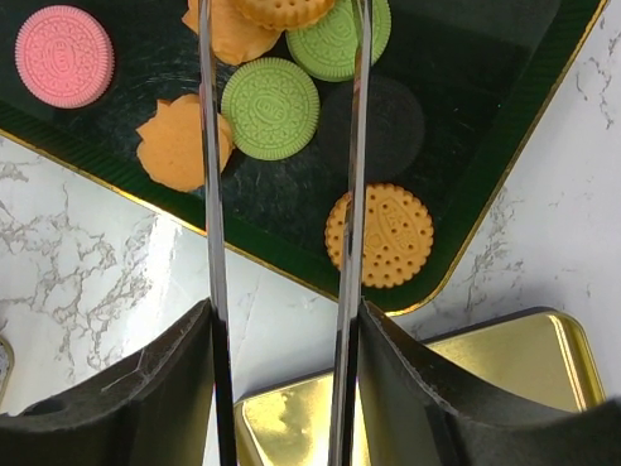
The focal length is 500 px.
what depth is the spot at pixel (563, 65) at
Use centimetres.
approx. 20.0 cm
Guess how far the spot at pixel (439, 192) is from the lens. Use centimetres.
approx. 22.9 cm
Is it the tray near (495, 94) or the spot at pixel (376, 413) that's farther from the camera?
the tray near (495, 94)
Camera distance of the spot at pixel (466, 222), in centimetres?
approx. 21.5 cm
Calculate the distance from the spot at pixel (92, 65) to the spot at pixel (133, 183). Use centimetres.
approx. 5.6 cm
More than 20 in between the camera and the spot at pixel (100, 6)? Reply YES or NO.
NO
